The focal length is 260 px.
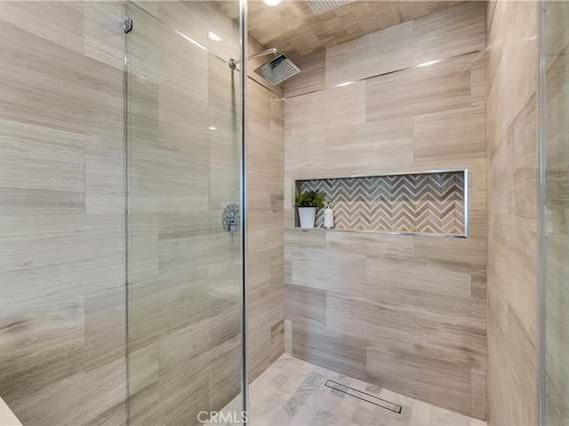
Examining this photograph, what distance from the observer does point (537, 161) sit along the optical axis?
0.62 m

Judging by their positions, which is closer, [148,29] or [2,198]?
[2,198]

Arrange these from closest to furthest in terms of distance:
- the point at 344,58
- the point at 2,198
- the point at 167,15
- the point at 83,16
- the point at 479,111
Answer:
1. the point at 2,198
2. the point at 83,16
3. the point at 167,15
4. the point at 479,111
5. the point at 344,58

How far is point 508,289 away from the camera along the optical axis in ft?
2.98

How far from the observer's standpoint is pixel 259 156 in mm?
1827

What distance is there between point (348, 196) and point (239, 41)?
1252 millimetres

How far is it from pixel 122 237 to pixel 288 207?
1.22m

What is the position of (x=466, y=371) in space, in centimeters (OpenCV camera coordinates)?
(102, 89, 144)

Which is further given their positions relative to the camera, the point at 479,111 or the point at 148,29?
the point at 479,111

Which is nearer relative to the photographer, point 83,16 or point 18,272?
point 18,272

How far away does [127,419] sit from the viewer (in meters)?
1.01

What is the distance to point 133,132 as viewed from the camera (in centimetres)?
102

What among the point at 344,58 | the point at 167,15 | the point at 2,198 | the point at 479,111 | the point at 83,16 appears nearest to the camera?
the point at 2,198

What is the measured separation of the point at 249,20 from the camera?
1584mm

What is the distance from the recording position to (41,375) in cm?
81

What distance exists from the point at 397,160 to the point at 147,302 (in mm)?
1554

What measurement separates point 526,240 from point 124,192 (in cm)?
133

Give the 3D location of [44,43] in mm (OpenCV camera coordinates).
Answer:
(-750, -531, 816)

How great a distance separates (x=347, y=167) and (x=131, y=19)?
1.36 metres

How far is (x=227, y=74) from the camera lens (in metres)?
1.06

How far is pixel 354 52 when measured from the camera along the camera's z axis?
1.75 metres

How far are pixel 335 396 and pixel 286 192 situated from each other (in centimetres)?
140

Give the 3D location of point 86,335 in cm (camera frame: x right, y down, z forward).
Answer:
(-69, 43, 90)
